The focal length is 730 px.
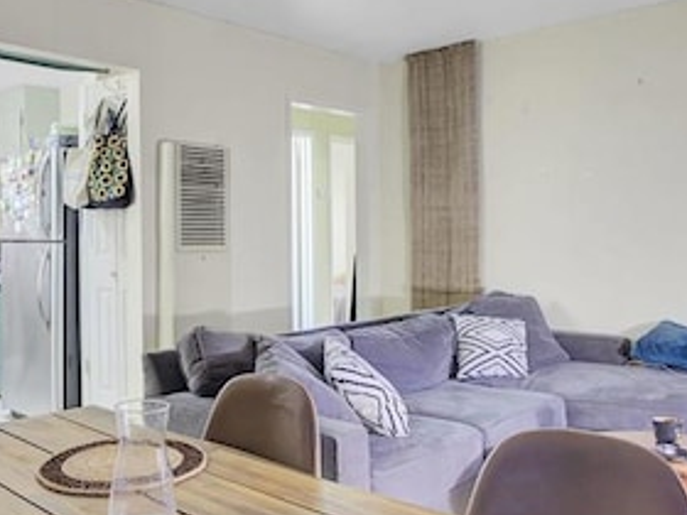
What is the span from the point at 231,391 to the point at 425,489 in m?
1.25

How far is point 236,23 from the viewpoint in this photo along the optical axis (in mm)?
4256

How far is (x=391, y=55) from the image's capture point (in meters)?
5.15

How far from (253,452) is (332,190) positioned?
5.35 m

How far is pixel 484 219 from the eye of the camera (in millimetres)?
4886

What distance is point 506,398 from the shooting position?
11.2 ft

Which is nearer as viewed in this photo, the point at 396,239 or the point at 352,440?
the point at 352,440

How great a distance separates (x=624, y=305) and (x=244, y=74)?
262 centimetres

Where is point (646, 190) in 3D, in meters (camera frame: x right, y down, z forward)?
(1.72, -0.39, 4.25)

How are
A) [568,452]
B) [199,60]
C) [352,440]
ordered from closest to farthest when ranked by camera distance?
[568,452] → [352,440] → [199,60]

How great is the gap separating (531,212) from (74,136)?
2.91 m

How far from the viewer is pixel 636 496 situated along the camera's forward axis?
1.20 m

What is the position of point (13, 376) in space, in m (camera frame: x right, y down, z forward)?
(-2.19, 0.78, 4.73)

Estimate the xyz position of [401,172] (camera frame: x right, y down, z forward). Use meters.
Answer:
(0.40, -0.62, 5.31)

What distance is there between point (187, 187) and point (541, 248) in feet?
7.28

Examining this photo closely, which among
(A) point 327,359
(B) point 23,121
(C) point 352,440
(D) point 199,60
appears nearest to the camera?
(C) point 352,440

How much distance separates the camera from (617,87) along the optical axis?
171 inches

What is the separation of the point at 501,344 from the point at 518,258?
0.95 m

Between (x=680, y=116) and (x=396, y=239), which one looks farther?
(x=396, y=239)

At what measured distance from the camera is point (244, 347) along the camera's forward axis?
2913 millimetres

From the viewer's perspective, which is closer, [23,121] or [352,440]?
[352,440]

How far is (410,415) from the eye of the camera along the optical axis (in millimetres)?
3187

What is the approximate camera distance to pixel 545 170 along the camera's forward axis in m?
4.62
